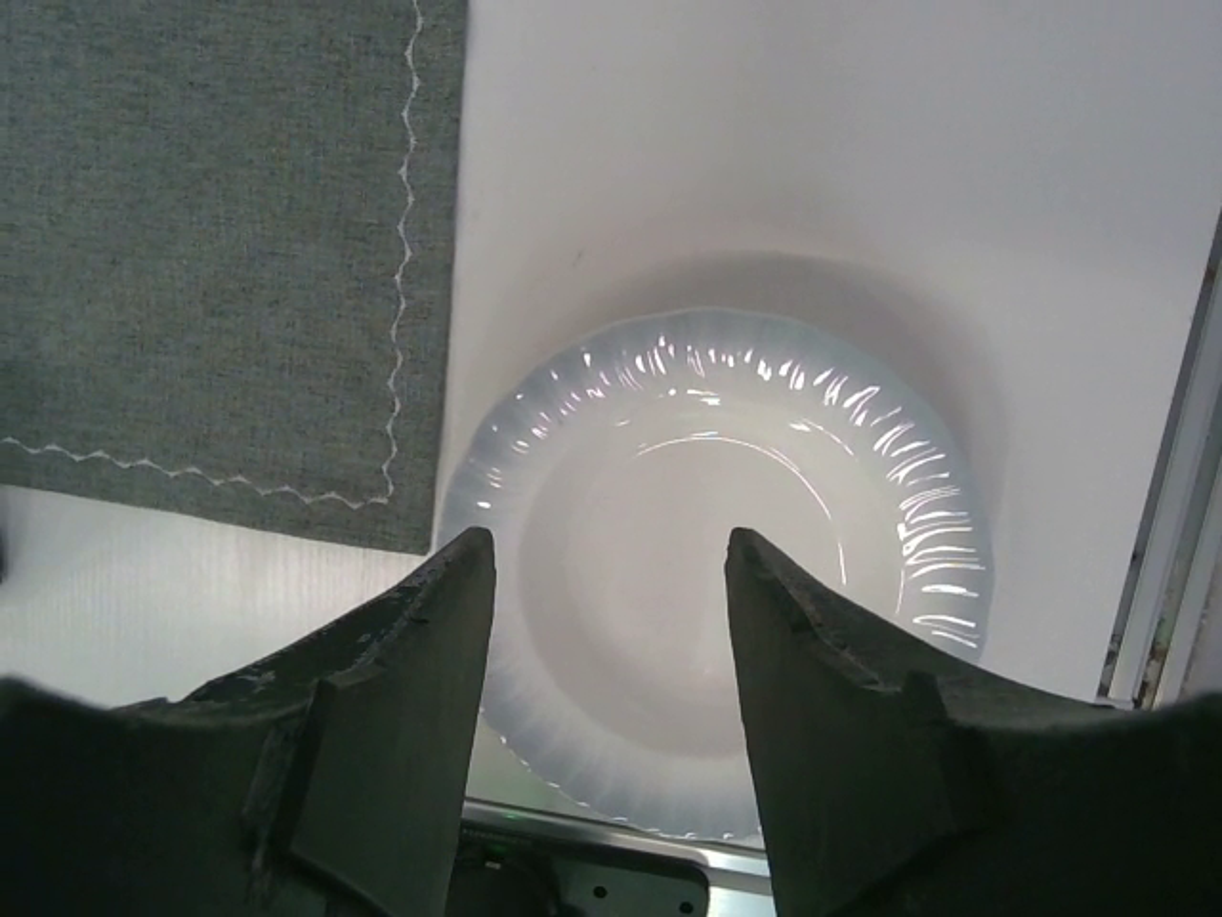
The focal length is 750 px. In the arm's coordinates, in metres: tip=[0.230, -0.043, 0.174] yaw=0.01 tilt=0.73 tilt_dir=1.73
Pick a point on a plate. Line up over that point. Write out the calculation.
Plate: pixel (680, 428)
Spot straight below the gripper: (662, 433)
Offset right in the picture ≈ 0.007 m
Offset up in the picture ≈ 0.002 m
Picture right, in the arm's axes = (cos(yaw), sin(yaw)) = (cos(0.01), sin(0.01)) = (1.000, 0.010)
Picture up, in the arm's axes = (-sin(yaw), cos(yaw)) = (-0.010, 1.000)
Move = offset right × picture right + offset up × picture up = 0.007 × (1.000, 0.010) + 0.002 × (-0.010, 1.000) = (0.007, 0.002) m
Goal = tip + move = (0.230, -0.043) + (0.007, 0.002) = (0.237, -0.041) m
Length of the move = √(0.007² + 0.002²) = 0.007 m
Lined up before moving (within 0.02 m)? 0.007 < 0.02, so yes
